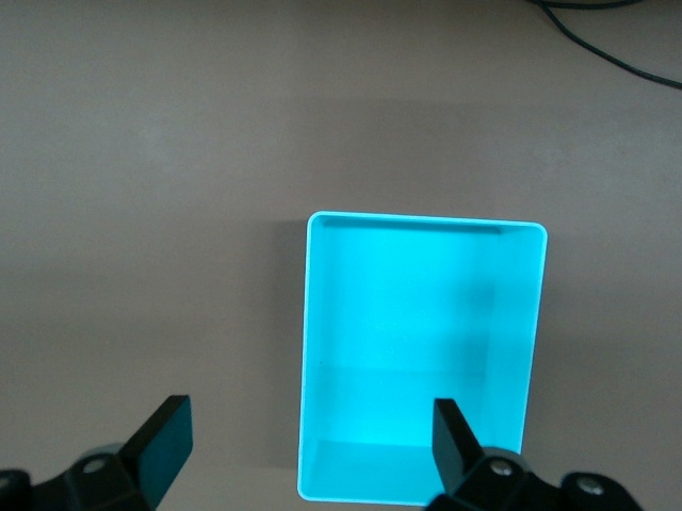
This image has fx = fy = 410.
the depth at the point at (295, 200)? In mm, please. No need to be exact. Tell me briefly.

The depth at the point at (295, 200) is 506 millimeters.

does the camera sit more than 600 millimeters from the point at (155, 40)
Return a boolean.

False

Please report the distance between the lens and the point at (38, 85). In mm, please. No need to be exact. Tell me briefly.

The point at (38, 85) is at a depth of 490 millimeters.

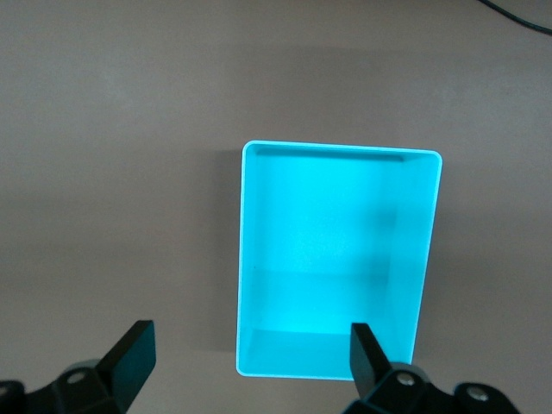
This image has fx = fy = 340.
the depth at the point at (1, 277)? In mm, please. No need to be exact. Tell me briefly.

The depth at the point at (1, 277) is 534 millimeters.

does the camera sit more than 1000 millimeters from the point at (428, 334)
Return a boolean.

False

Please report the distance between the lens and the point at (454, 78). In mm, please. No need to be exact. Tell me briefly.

The point at (454, 78) is at a depth of 473 millimeters.

